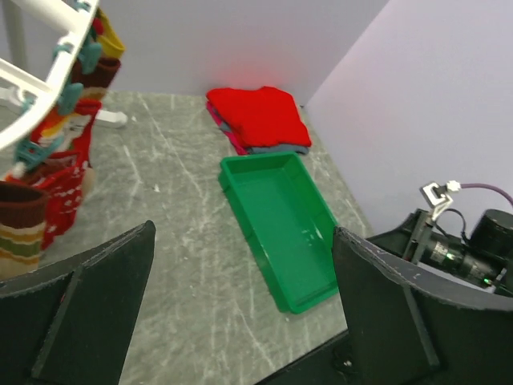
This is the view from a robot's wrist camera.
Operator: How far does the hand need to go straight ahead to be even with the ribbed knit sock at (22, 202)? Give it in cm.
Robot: 6.6 cm
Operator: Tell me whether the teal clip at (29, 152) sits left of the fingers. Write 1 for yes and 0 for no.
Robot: 1
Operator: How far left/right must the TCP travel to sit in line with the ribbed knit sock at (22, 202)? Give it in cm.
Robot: Left: 17.8 cm
